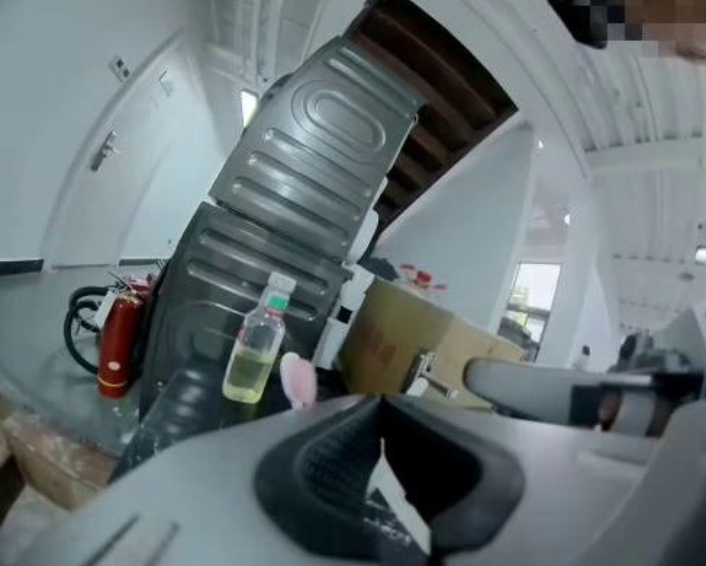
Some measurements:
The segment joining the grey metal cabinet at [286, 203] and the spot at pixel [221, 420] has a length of 57.7 cm.
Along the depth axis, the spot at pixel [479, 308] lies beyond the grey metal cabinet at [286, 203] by 44.1 cm.
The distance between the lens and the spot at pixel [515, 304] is 300.8 cm.
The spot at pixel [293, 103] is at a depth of 59.7 cm.
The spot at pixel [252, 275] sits 62.9 cm from the camera.
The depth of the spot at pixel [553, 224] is 186.4 cm.
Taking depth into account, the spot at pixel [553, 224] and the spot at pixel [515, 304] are 158.9 cm apart.
